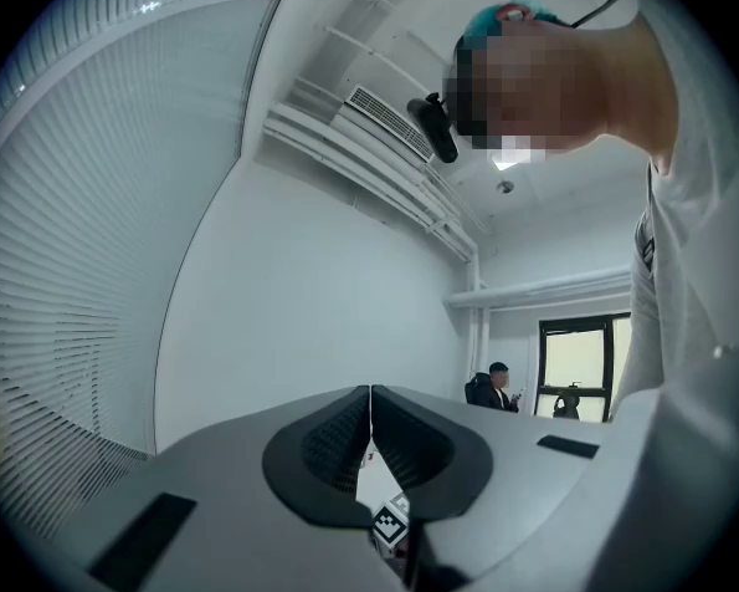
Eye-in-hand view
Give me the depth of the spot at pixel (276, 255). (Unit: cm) roughly 132.7 cm
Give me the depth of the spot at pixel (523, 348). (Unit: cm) roughly 195.1 cm
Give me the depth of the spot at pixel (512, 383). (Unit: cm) roughly 192.2 cm
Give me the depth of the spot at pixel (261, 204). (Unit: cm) roughly 129.5 cm
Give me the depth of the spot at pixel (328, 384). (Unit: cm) roughly 141.5 cm
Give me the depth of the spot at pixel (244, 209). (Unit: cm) roughly 121.1 cm
